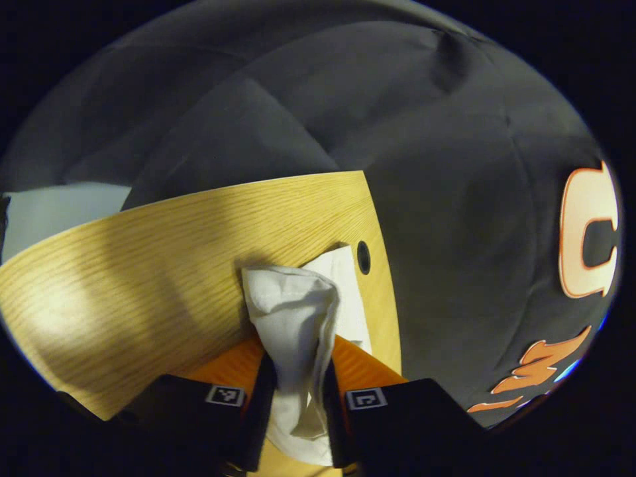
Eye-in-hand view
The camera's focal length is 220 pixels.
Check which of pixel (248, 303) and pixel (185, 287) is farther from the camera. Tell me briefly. It's pixel (248, 303).
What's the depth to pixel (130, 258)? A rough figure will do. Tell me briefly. I'd estimate 7 cm.
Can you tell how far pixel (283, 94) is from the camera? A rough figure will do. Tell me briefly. Approximately 27 cm.
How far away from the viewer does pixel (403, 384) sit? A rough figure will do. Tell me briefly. Around 6 cm.
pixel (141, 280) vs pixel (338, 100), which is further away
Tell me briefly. The more distant is pixel (338, 100).
